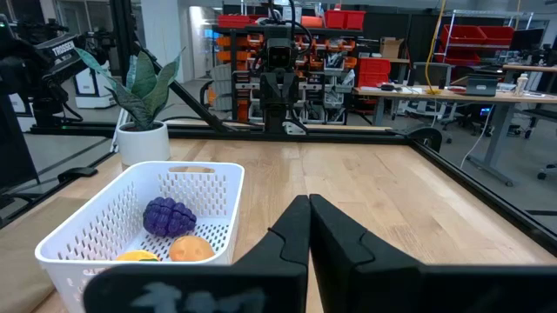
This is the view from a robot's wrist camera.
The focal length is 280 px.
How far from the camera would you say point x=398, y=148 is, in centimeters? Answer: 70.9 cm
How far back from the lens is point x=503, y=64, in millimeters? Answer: 3030 mm
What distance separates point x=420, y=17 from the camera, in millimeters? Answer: 3384 mm
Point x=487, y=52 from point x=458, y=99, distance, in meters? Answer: 2.111 m
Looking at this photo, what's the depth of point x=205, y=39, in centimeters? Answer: 451.3 cm
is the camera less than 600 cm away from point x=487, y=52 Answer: yes
